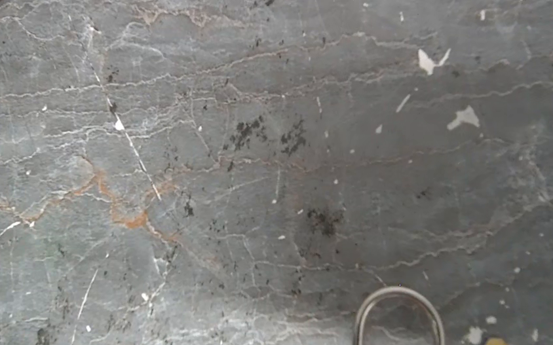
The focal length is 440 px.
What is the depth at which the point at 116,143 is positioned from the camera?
185 mm

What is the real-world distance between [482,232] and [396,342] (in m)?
0.048

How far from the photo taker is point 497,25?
0.561 feet

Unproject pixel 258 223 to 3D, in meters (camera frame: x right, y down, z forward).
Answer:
(-0.008, 0.019, 0.174)

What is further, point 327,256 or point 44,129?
point 44,129

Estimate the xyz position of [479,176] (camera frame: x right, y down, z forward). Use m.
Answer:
(0.073, 0.001, 0.166)

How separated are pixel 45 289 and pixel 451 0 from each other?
0.198 metres

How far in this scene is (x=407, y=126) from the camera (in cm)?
17.1

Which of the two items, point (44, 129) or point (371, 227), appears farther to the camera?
point (44, 129)

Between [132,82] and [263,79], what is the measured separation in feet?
0.187

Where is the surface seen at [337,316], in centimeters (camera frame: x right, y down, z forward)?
(2.2, 5.0, 16.7)

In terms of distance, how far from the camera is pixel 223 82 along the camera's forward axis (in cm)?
18.2

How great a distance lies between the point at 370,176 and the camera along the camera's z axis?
0.561ft

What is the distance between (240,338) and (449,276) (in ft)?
0.262

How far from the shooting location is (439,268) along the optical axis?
16.4 cm

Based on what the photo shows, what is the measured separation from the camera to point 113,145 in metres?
0.185

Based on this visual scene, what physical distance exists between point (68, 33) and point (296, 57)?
0.343 feet

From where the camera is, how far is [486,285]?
162mm

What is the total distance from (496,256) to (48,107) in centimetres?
19.0

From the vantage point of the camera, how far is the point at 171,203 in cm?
17.9
